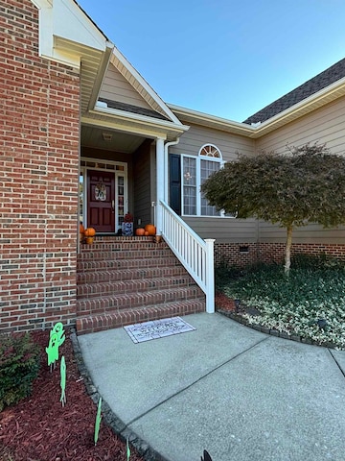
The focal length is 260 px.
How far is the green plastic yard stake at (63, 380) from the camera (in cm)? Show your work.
Edge pixels: (63, 355), (62, 406)
Actual span ≈ 38.7 cm
Span in the image = √((63 − 62)² + (406 − 355)²) = 51 px
Distance from the camera = focal length × actual span / span in the image = 260 × 38.7 / 51 = 197.3 cm
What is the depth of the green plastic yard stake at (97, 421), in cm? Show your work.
Edge pixels: (101, 397), (95, 445)
Actual span ≈ 31.7 cm
Span in the image = √((101 − 95)² + (445 − 397)²) = 48 px
Distance from the camera = focal length × actual span / span in the image = 260 × 31.7 / 48 = 171.7 cm
